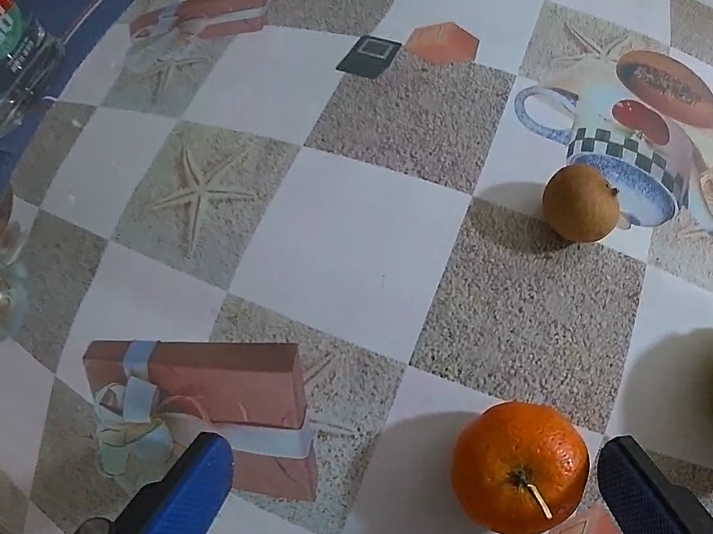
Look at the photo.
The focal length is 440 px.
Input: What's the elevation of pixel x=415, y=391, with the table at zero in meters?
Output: 0.000 metres
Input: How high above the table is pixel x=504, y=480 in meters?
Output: 0.027 metres
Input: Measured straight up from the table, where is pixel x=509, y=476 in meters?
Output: 0.028 metres
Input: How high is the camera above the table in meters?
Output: 0.132 metres
